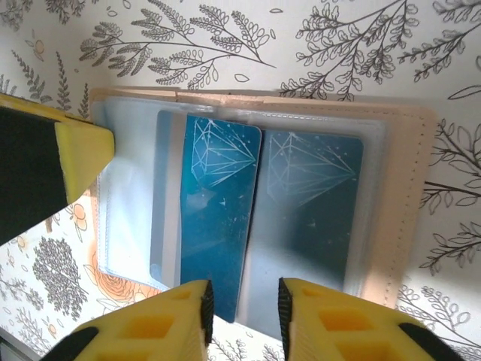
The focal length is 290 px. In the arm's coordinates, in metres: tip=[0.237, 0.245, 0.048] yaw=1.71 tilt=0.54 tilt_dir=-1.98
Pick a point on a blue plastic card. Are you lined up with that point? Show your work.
Blue plastic card: at (218, 218)
Going straight down, the gripper lands at: (281, 253)
Error right in the image ≈ -0.026 m
Error up in the image ≈ 0.014 m
Image right, in the arm's axes = (cos(yaw), sin(yaw)) = (cos(1.71), sin(1.71)) = (-0.139, 0.990)
Image up, in the arm's axes = (-sin(yaw), cos(yaw)) = (-0.990, -0.139)
Move = error right × image right + error up × image up = -0.026 × (-0.139, 0.990) + 0.014 × (-0.990, -0.139) = (-0.010, -0.028) m
Goal = tip + move = (0.237, 0.245) + (-0.010, -0.028) = (0.227, 0.217) m
Distance to move = √((-0.010)² + (-0.028)²) = 0.030 m
Lined up (within 0.02 m)? 0.030 ≥ 0.02, so no
